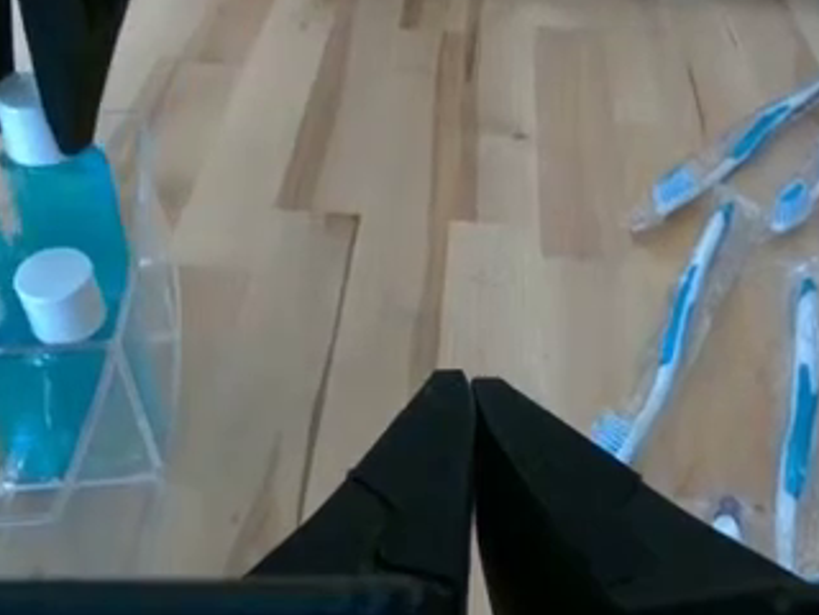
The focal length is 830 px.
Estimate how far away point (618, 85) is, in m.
0.492
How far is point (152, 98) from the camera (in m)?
0.481
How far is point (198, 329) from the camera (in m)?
0.356
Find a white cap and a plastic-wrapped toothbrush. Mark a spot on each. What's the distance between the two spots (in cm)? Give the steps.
White cap: pixel (60, 293), depth: about 23.9 cm
Plastic-wrapped toothbrush: pixel (684, 183), depth: about 41.4 cm
Offset in the image plane: about 24.7 cm
Depth offset = 41.4 - 23.9 = 17.5 cm
Total distance = sqrt(offset in the image plane^2 + depth offset^2) = sqrt(24.7^2 + 17.5^2) = 30.3 cm
